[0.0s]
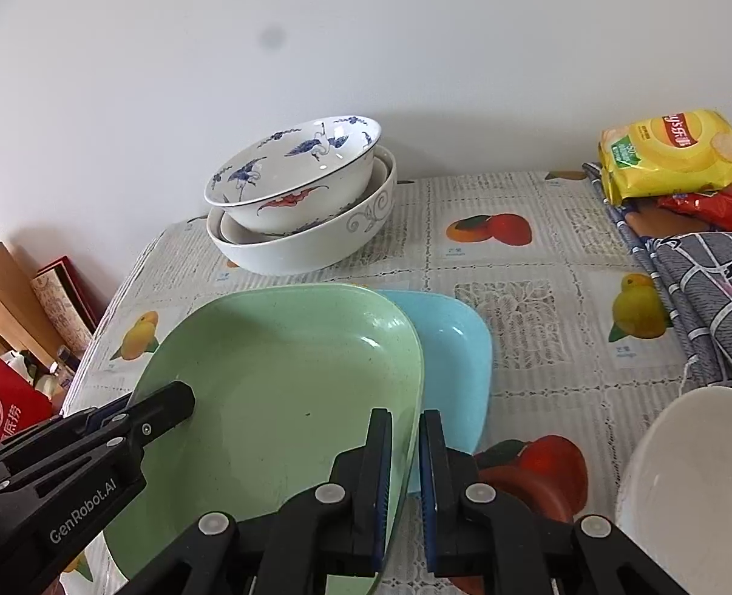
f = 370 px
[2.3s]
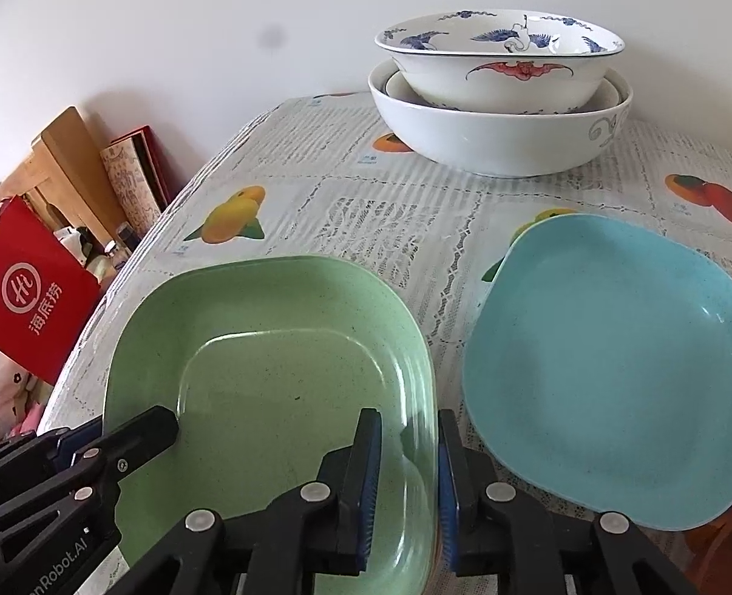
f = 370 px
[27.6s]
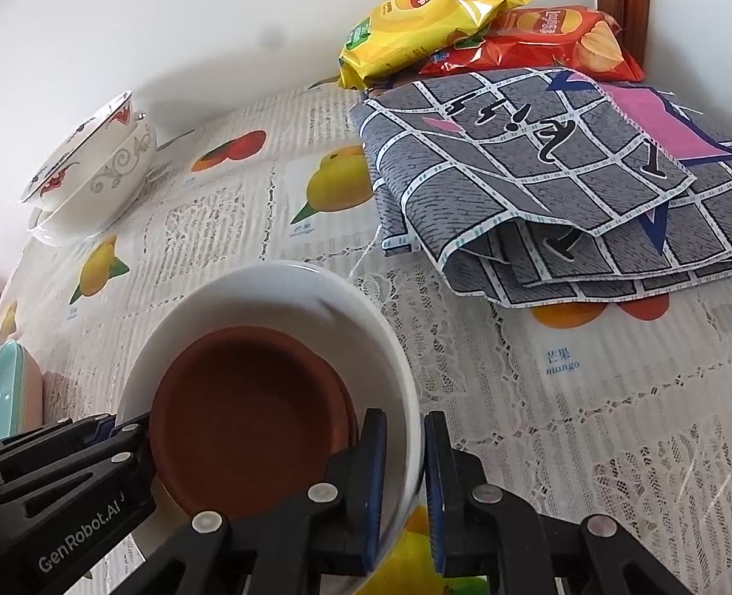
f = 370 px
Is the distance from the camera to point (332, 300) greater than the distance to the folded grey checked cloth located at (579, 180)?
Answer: no
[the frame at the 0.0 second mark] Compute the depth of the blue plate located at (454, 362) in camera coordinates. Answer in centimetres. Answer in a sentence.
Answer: The distance between the lens and the blue plate located at (454, 362) is 24.4 centimeters.
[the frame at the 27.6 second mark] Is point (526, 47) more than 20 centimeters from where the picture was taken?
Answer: yes
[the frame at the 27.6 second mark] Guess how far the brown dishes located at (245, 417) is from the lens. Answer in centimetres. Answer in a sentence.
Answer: The brown dishes located at (245, 417) appears at a camera distance of 12.1 centimeters.
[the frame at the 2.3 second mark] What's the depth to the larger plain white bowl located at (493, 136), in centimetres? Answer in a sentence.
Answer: The distance between the lens and the larger plain white bowl located at (493, 136) is 18.8 centimeters.
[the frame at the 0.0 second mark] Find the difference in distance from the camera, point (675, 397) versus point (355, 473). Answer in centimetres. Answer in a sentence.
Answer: Point (675, 397) is more remote from the camera than point (355, 473) by 10.2 centimeters.
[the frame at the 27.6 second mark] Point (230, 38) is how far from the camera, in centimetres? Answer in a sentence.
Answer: Point (230, 38) sits 34.9 centimeters from the camera.
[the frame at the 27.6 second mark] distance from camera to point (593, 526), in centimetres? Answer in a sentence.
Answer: The range from the camera to point (593, 526) is 5.6 centimeters.
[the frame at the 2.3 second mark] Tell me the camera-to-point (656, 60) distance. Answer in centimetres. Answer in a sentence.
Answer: Point (656, 60) is at a depth of 22.5 centimeters.
